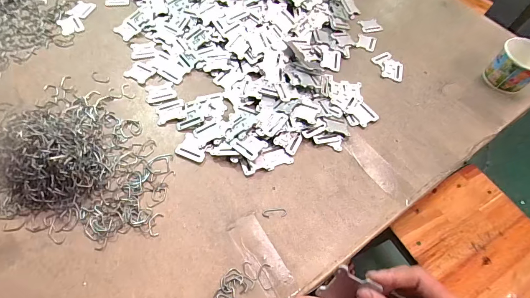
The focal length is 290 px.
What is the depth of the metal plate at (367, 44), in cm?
67.4
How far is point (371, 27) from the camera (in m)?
0.703
